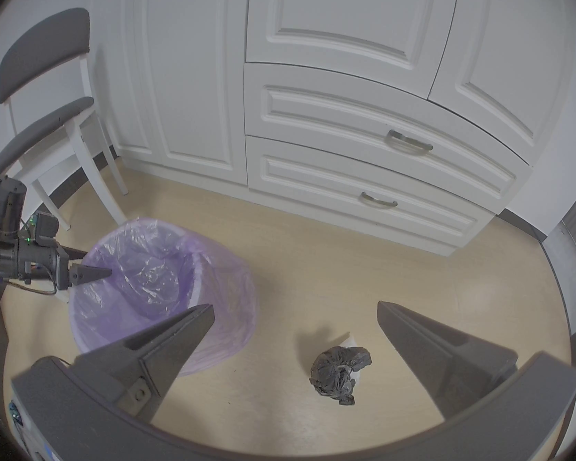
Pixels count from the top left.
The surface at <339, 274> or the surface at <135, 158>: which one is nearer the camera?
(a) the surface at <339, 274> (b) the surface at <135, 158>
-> a
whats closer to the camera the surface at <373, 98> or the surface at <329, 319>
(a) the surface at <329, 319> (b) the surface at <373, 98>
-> b
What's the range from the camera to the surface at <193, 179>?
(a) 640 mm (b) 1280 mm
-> a
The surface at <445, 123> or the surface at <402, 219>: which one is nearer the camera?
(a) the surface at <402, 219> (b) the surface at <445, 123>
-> b
